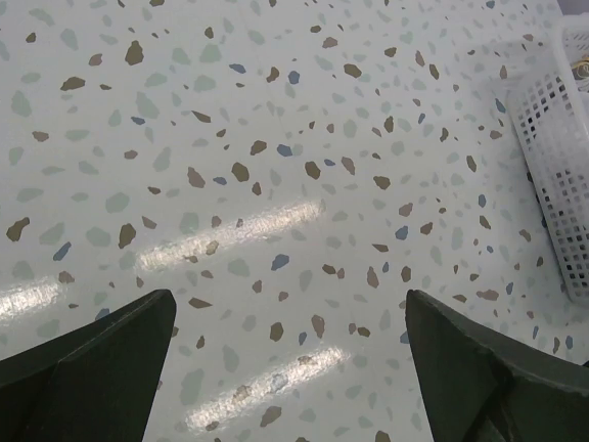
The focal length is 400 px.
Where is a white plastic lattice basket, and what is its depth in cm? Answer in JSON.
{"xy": [588, 229], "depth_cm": 41.9}
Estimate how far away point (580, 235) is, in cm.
43.2
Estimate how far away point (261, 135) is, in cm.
37.5
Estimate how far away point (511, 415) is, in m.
0.073
